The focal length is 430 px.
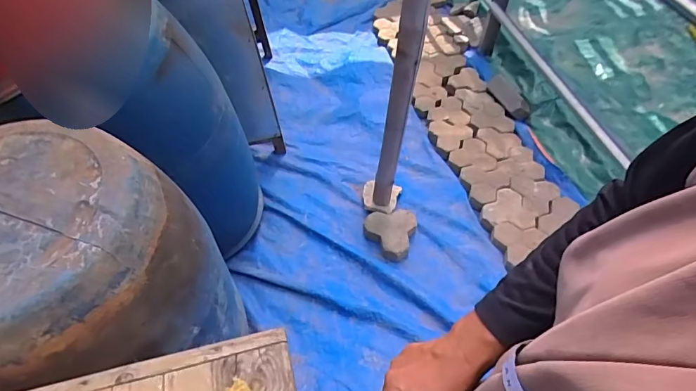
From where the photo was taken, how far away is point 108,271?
1.879 ft

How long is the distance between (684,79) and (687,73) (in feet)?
0.238

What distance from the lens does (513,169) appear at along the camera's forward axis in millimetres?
1686

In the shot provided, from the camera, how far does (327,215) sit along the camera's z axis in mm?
1581

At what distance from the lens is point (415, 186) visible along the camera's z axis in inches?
65.15

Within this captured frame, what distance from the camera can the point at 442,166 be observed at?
1.714 metres

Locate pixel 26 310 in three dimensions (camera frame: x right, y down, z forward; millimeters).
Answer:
(-382, 137, 514)

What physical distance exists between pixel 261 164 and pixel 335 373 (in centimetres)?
85.7

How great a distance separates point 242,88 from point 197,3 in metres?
0.322

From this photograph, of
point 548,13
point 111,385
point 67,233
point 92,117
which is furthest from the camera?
point 548,13

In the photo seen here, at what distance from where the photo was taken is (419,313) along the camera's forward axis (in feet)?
4.372

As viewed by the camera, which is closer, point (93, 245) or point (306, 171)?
point (93, 245)

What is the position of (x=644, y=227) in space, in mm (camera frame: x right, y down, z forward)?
(171, 18, 250)

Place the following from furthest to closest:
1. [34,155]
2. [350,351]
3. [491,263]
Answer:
[491,263]
[350,351]
[34,155]

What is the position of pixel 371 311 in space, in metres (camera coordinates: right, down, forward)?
(0.073, 0.359, 1.334)

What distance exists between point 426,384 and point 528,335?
0.336 ft

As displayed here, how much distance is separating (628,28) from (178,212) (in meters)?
2.463

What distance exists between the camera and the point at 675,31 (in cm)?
224.2

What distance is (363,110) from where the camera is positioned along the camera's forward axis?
77.11 inches

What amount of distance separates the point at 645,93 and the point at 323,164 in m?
1.503

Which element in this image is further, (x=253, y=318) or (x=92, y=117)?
(x=253, y=318)

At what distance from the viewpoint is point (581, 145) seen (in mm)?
1712

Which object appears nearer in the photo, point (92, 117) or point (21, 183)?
point (21, 183)
